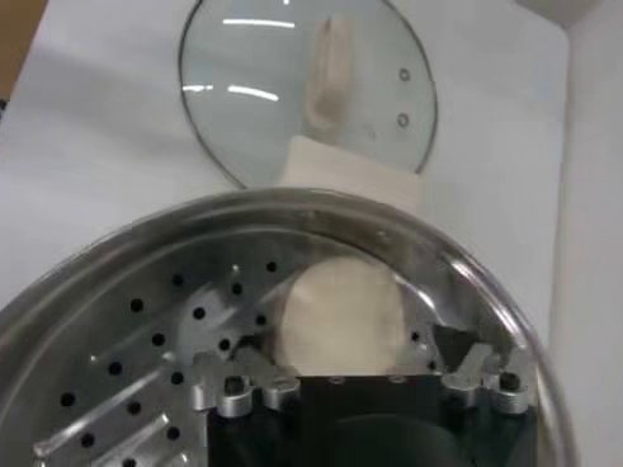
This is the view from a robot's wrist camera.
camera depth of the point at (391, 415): 139 millimetres.
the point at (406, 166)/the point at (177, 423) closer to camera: The point at (177, 423).
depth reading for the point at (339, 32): 391 millimetres.
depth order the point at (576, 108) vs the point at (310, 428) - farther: The point at (576, 108).
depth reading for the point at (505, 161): 502 millimetres.
